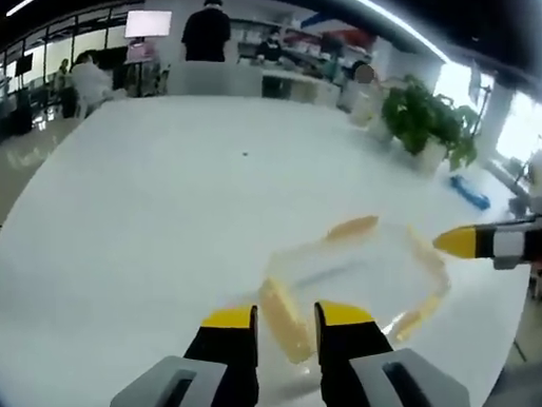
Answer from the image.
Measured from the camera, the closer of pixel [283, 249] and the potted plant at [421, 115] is pixel [283, 249].
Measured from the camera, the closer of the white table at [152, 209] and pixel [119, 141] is the white table at [152, 209].
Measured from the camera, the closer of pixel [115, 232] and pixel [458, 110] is pixel [115, 232].
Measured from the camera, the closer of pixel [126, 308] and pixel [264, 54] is pixel [126, 308].
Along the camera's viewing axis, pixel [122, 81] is 269.5 cm out.
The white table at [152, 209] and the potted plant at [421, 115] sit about 70.0 cm from each other.
